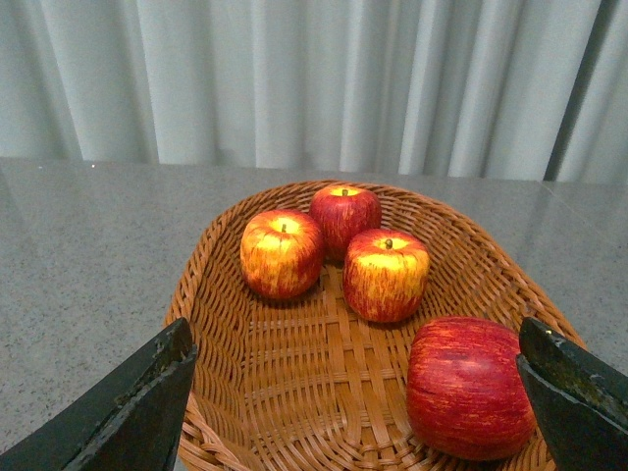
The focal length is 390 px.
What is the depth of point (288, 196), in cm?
40.8
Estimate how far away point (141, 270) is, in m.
0.383
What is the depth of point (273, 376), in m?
0.260
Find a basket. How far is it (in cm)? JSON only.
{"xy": [299, 385], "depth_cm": 25.4}
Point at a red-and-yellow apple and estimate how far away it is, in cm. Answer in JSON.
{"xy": [282, 245], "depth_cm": 29.3}
